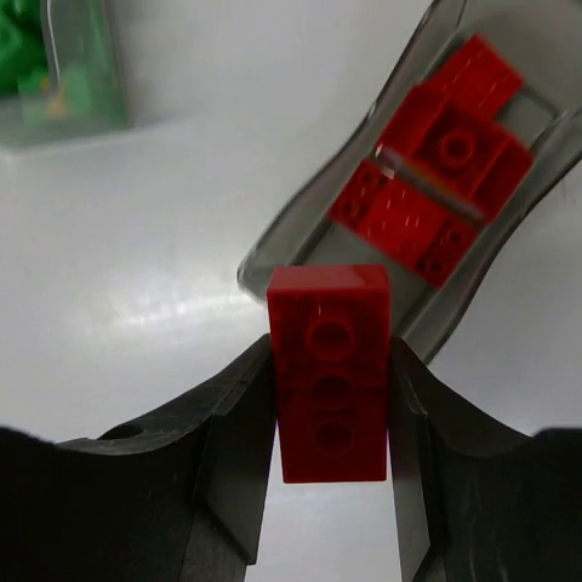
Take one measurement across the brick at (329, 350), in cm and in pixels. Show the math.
Real size ≈ 6.3 cm
Opposite edges: (328, 266), (332, 482)
Size in the image = √((332 − 328)² + (482 − 266)²) = 216 px
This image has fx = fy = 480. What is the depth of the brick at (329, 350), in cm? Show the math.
Distance = focal length × real size / size in the image = 480 × 6.3 / 216 = 14.0 cm
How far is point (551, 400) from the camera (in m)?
0.241
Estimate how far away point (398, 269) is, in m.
0.240
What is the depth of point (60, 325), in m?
0.253
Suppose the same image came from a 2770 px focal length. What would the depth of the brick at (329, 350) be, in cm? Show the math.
Distance = focal length × real size / size in the image = 2770 × 6.3 / 216 = 80.8 cm
